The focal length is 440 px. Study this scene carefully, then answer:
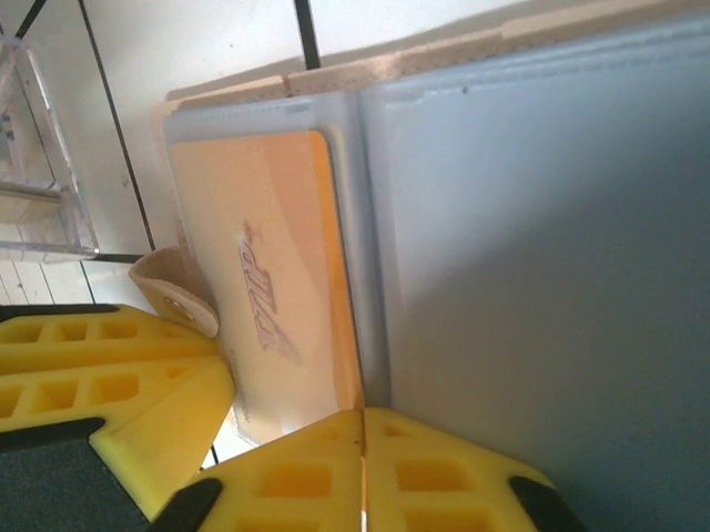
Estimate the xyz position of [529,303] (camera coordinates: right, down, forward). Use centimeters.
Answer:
(2.4, 0.4, 6.0)

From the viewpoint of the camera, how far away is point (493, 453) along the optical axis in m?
0.070

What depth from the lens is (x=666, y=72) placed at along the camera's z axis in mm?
44

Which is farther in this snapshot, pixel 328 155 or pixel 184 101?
pixel 184 101

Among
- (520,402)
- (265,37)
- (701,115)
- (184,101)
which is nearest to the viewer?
(701,115)

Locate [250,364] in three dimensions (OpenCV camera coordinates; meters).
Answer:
(-0.027, 0.024, 0.115)

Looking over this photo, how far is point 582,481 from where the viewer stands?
6.4 cm

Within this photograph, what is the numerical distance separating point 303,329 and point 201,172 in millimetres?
44

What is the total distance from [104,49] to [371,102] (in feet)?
0.391

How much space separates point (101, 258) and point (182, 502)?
0.586 ft

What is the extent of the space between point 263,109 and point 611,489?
0.083 meters

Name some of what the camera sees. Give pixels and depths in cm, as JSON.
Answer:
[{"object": "light blue panel", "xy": [533, 222], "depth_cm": 5.6}, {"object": "orange card", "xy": [255, 244], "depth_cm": 9.5}]

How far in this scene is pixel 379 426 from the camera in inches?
3.17

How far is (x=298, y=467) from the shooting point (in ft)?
0.232

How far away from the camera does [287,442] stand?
0.246 ft

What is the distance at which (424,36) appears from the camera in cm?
6.6

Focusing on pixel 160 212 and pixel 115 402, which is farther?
pixel 160 212

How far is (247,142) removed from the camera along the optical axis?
0.280ft
